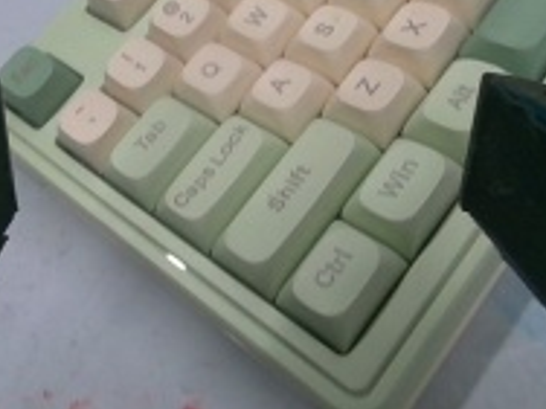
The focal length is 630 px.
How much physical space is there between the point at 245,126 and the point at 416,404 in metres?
0.072

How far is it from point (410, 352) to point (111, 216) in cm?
7.6

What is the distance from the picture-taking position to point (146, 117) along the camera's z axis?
0.155 metres

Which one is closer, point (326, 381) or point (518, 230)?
point (518, 230)

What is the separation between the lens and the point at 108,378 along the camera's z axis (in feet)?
0.536

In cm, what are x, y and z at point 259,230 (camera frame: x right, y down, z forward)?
(-0.3, 0.5, 13.6)

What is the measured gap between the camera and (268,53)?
160 mm

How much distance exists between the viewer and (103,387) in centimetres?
16.3

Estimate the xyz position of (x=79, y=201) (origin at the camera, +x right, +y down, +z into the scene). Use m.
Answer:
(-0.050, -0.001, 0.158)

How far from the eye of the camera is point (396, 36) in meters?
0.148

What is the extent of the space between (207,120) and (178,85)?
0.013 meters

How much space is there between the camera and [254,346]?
13.5cm

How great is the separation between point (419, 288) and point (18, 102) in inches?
4.52

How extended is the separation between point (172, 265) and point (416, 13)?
0.270 feet

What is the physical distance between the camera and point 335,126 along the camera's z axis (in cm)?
14.2

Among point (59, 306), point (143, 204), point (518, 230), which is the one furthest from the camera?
point (59, 306)

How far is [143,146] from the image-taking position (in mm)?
152

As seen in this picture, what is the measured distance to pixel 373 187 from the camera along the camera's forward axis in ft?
0.443

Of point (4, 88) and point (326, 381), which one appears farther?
point (4, 88)

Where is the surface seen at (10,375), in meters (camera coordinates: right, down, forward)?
(-0.073, 0.047, 0.171)

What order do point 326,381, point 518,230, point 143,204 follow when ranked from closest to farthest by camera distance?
point 518,230 < point 326,381 < point 143,204

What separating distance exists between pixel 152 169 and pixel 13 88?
5.1 centimetres

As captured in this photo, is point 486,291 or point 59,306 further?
point 59,306
